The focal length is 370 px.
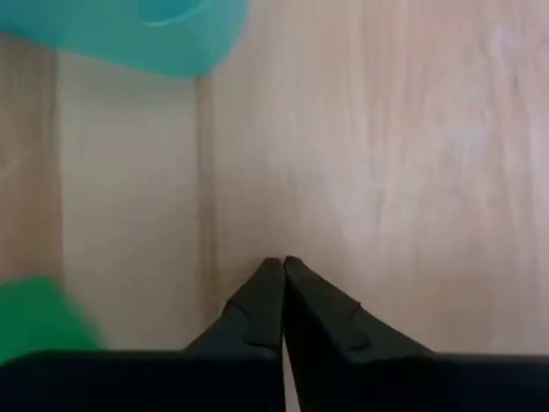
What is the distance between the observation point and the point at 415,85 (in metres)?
0.11

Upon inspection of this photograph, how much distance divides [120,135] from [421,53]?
9.2cm

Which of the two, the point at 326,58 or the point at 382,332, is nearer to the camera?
the point at 382,332

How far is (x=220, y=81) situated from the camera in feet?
0.36

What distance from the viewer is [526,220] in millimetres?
110

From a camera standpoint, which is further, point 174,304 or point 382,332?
point 174,304

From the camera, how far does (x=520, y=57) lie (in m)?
0.11

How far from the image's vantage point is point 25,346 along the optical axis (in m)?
0.10

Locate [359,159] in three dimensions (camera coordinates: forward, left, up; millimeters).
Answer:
(109, -24, 13)

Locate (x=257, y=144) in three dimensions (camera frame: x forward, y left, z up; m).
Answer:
(0.108, 0.005, 0.018)

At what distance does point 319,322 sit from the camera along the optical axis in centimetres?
7.0

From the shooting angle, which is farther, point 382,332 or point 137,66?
point 137,66

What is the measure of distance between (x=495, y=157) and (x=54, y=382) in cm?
11.8

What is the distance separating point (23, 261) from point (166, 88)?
66 mm

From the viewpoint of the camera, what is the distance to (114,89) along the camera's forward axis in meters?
0.11

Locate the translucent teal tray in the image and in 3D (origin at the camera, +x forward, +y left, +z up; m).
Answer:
(112,29), at (0.101, 0.046, 0.050)

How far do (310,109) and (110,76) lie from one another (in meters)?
0.06

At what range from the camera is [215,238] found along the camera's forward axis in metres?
0.11
